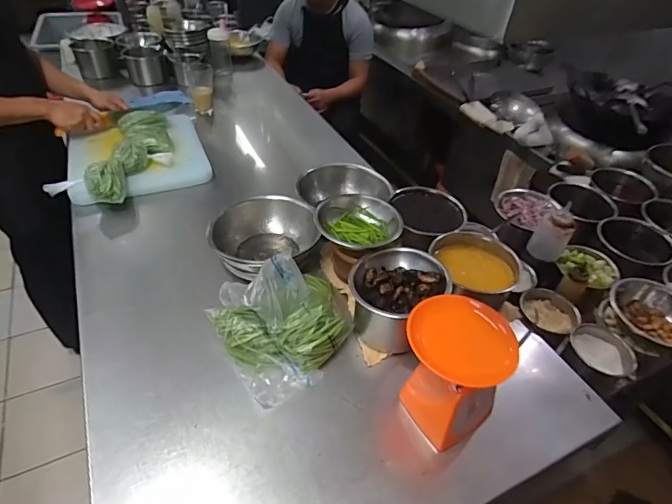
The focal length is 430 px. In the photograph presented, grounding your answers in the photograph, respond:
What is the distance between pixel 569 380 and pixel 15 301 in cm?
205.5

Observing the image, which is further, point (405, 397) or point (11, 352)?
point (11, 352)

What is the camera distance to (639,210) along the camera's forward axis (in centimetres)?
111.5

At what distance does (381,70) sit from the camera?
2.179 metres

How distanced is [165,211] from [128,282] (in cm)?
23.3

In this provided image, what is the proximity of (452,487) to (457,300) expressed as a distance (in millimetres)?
274

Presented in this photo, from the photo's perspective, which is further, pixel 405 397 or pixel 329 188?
pixel 329 188

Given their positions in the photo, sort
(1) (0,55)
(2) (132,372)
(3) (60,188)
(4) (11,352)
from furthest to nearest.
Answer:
(4) (11,352) → (1) (0,55) → (3) (60,188) → (2) (132,372)

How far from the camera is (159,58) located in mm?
1610

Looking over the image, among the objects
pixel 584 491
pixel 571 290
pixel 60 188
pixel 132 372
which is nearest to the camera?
pixel 132 372

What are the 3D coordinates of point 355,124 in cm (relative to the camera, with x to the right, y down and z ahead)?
(11.0, -70.7, 240.8)

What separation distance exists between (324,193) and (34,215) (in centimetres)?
87.4

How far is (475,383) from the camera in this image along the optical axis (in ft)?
1.834

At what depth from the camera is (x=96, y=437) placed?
644mm

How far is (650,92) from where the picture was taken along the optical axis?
5.253 ft

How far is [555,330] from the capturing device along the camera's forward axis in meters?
0.880

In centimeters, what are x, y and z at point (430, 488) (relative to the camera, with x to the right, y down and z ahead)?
(13.8, 34.3, 62.8)

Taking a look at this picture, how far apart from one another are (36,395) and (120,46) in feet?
4.304

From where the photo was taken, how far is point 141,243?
0.939 m

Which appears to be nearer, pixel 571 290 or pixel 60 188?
pixel 571 290

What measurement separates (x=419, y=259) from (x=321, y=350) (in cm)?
23.8

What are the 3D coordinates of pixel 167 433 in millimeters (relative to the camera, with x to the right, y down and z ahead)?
(-254, 275, 660)

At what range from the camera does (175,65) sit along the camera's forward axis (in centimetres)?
157.4
